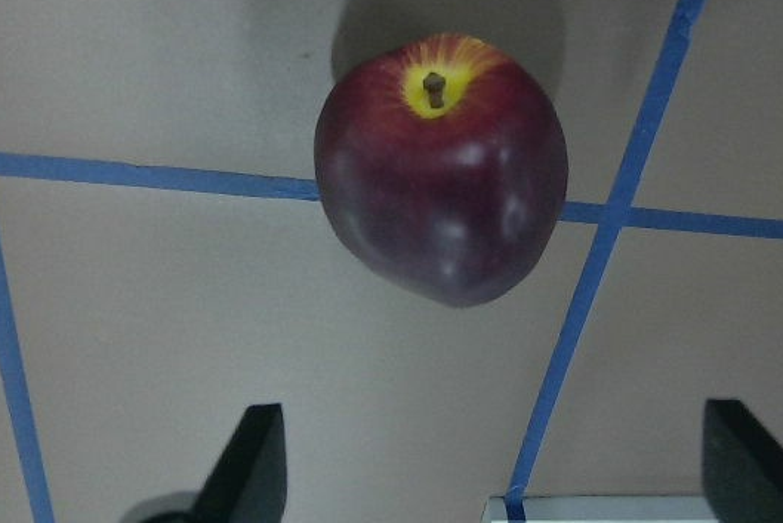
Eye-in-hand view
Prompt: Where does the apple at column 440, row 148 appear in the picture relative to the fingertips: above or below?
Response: above

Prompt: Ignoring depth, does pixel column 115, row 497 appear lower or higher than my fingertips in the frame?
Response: lower

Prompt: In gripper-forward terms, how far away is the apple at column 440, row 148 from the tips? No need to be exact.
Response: 3 centimeters

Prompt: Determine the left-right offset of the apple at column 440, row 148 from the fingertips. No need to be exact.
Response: left: 1 centimeter

